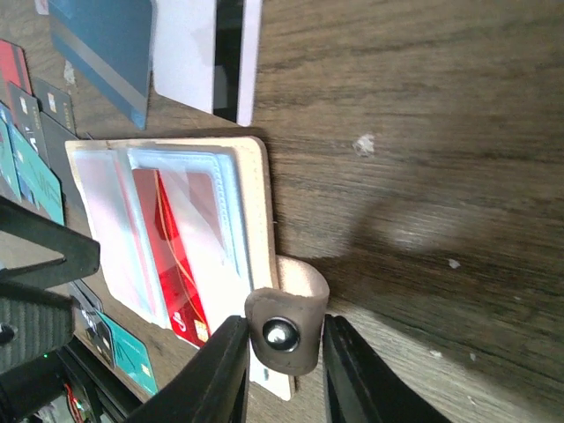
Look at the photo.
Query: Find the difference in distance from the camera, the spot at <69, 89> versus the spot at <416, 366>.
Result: 0.094m
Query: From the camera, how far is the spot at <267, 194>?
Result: 0.108m
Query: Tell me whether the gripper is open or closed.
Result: The gripper looks closed, or nearly so, with its jaws brought together around the tan flap of the card holder.
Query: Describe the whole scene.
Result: A gripper with dark fingers is at the snap-button flap of an open tan card holder, which has clear sleeves with a red card and some pale ones inside. More cards in blue, white, teal, red and dark grey are spread out along the left side and top. Everything is on a brown wood-grain surface with a few pale marks.
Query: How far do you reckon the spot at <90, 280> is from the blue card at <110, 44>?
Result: 0.201m
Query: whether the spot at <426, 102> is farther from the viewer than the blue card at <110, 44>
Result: no
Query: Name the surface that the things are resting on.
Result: A brown wood-grain surface
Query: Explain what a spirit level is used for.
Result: A spirit level is used to check whether a surface is perfectly horizontal or vertical.
